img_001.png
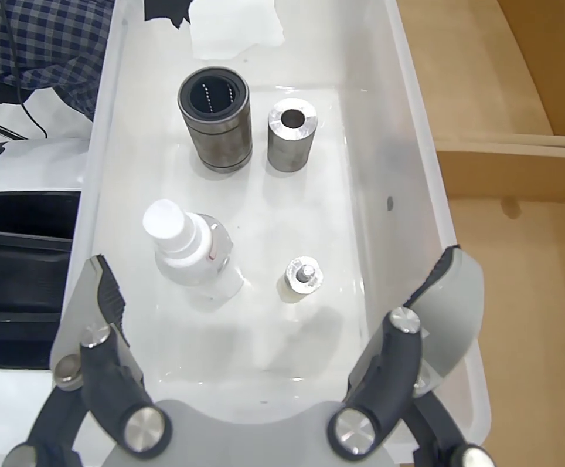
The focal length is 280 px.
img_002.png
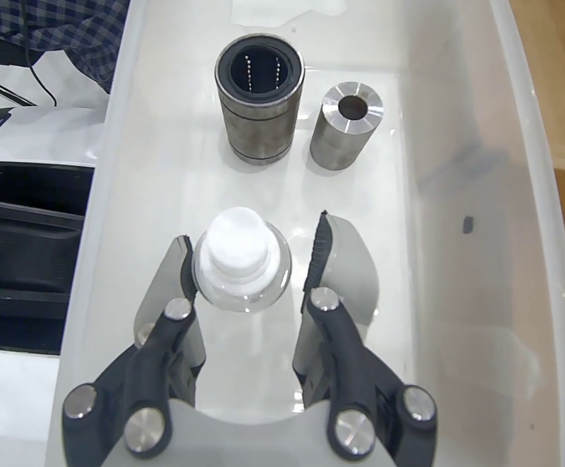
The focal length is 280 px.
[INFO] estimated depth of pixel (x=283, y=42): 16.3 cm
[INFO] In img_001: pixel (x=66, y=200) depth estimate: 49.4 cm
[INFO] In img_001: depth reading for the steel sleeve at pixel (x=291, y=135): 21.1 cm
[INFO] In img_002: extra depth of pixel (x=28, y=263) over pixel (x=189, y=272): 36.1 cm
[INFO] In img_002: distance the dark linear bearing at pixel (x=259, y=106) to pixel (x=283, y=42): 4.6 cm
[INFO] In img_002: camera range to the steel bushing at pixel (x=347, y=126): 17.4 cm
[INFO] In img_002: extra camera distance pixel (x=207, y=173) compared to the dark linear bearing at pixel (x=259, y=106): 6.4 cm
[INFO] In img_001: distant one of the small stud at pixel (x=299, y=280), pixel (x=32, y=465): the small stud at pixel (x=299, y=280)
